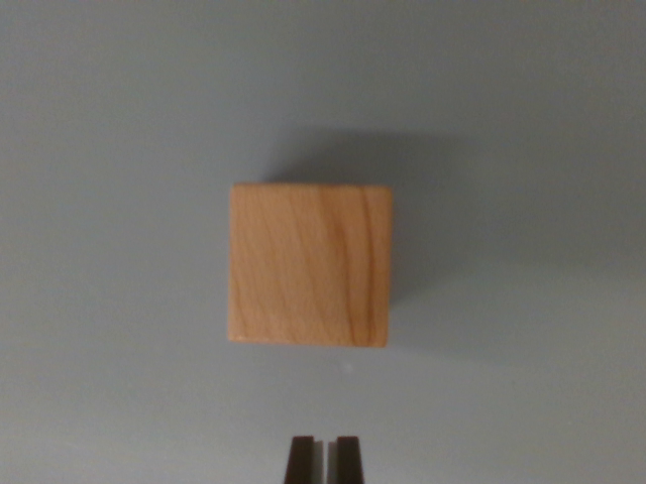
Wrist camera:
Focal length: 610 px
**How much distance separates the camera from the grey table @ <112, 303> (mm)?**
I'd say 211 millimetres.

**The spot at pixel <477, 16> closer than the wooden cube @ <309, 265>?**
nope

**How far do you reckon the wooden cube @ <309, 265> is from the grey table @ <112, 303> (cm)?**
The distance is about 8.2 centimetres.

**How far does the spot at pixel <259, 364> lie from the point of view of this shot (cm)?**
21.2 centimetres, roughly.

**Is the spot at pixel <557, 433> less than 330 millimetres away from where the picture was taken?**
yep

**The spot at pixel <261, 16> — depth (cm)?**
Approximately 20.3 centimetres.

